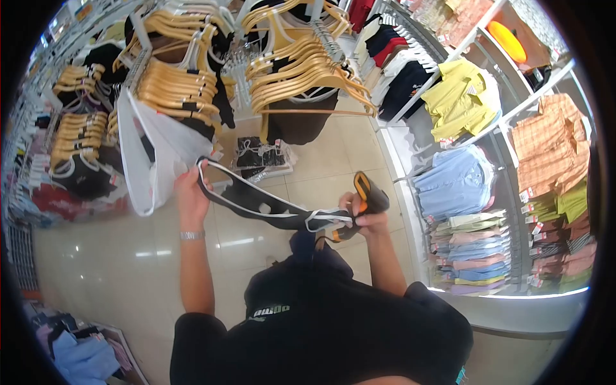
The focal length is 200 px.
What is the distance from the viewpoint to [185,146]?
52.2 centimetres

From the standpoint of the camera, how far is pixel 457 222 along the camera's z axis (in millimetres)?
914

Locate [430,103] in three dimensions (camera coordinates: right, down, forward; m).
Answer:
(0.898, -0.614, 1.054)

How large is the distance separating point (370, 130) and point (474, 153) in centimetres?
98.6

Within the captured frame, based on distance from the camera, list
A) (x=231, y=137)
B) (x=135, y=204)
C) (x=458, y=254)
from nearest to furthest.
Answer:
(x=135, y=204) → (x=458, y=254) → (x=231, y=137)

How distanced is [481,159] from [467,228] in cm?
42.6

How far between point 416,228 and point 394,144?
74.6 cm

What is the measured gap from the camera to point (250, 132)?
1.480m

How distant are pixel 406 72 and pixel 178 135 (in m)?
1.469

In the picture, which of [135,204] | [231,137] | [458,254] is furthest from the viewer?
[231,137]

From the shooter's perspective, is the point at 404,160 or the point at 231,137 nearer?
the point at 231,137

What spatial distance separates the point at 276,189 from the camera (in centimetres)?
143.4

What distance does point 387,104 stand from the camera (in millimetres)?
1448

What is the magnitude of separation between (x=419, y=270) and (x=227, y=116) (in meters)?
1.771

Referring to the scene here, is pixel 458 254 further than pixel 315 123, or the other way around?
pixel 458 254

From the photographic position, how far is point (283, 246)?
53.02 inches

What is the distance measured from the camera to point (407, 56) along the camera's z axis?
1.029 metres

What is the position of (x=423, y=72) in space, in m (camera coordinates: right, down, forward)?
(0.856, -0.835, 0.995)

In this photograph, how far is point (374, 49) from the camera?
1235 millimetres

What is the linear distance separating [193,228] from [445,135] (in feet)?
4.532

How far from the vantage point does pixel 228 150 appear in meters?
1.323

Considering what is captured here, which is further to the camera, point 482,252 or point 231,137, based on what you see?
point 231,137

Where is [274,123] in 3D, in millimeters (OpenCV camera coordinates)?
(-113, -283, 780)
